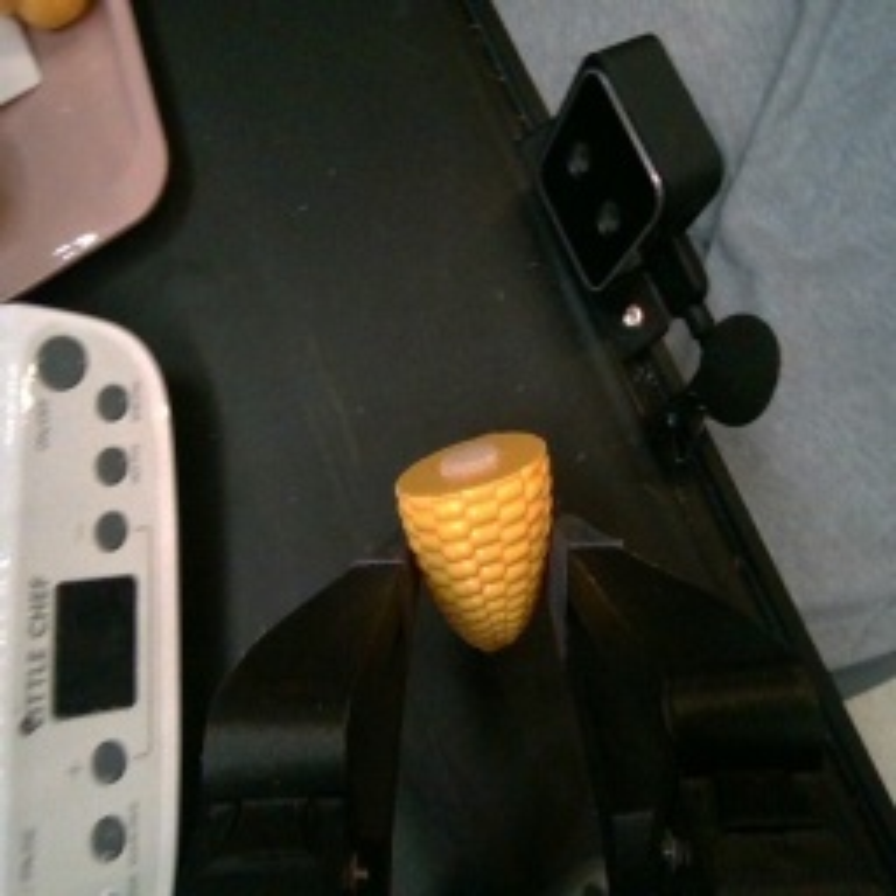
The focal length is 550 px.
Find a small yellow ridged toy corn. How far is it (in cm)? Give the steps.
Pixel: (477, 512)
Edges: (416, 549), (548, 537)
Span in the image = sqrt((548 - 416)^2 + (549 - 537)^2) = 133 px
Physical span: about 3.0 cm
Depth = focal length * physical span / span in the image = 550 * 3.0 / 133 = 12.4 cm
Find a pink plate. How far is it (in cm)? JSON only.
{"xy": [82, 155], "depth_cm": 20.0}
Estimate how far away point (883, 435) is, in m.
0.322
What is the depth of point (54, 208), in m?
0.196
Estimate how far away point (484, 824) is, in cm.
17.6
